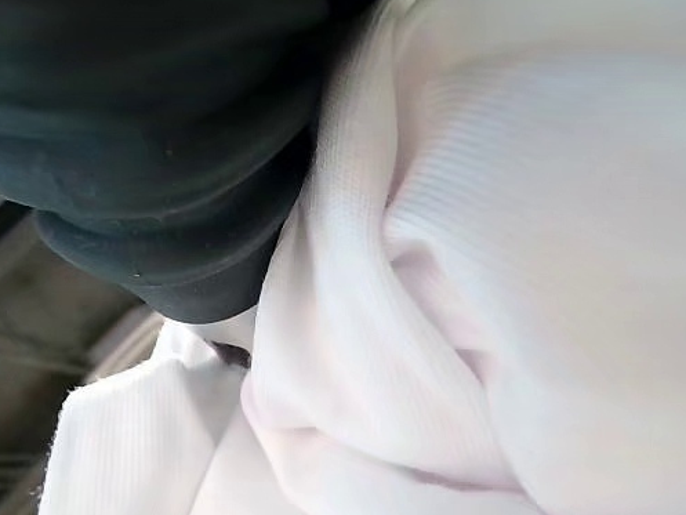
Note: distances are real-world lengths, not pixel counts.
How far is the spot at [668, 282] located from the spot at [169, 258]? 6.8 cm
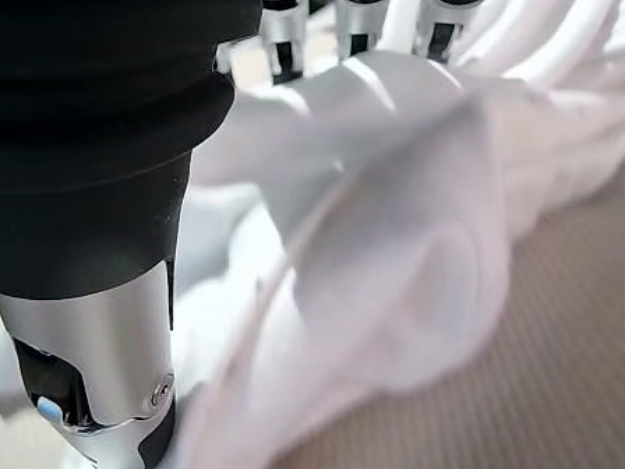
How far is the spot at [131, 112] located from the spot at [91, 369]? 4.3 cm
